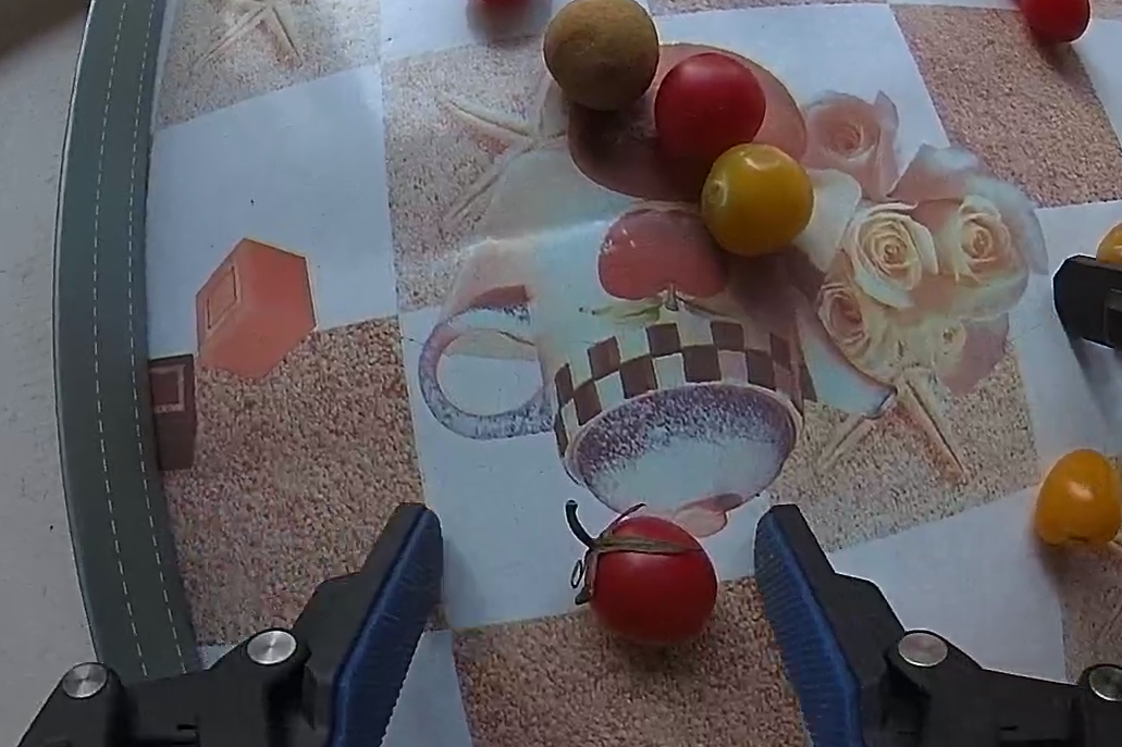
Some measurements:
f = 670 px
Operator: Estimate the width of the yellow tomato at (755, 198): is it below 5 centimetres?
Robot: yes
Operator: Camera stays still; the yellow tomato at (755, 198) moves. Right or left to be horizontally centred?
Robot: left
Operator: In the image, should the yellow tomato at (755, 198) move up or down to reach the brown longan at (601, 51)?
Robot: up
